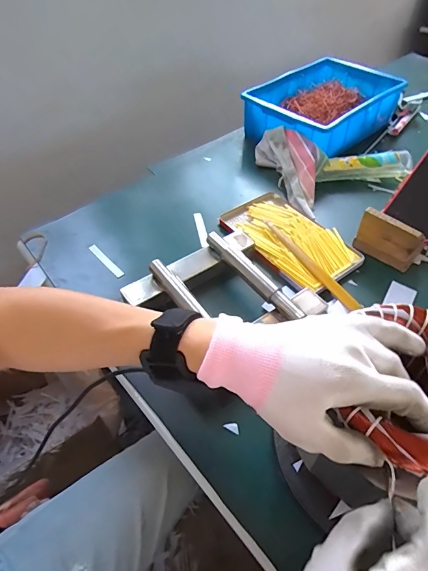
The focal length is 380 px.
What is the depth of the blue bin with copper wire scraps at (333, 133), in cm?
76.5
